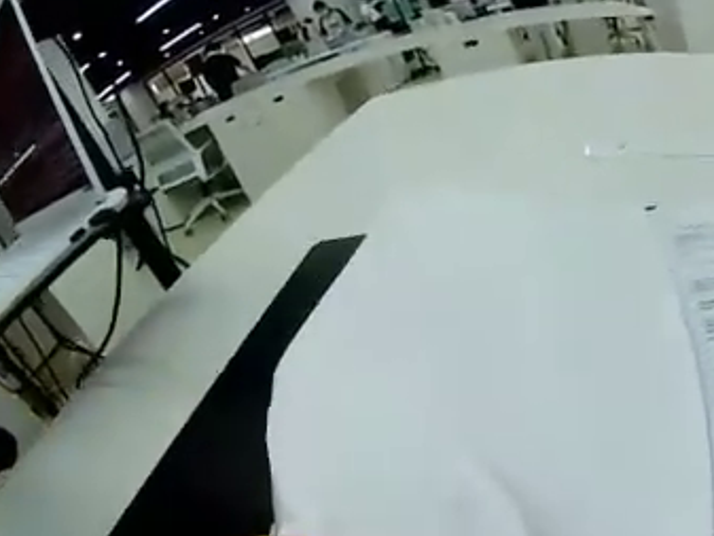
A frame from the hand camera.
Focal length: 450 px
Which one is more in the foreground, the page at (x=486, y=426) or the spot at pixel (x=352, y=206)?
The page at (x=486, y=426)

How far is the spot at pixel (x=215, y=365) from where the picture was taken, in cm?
~31.3 cm

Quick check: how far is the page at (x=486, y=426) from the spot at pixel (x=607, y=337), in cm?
~7.9 cm

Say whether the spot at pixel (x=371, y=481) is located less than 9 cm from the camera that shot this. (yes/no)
No

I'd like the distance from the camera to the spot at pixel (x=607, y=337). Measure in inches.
~7.9 in

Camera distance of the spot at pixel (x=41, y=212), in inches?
~17.1 in

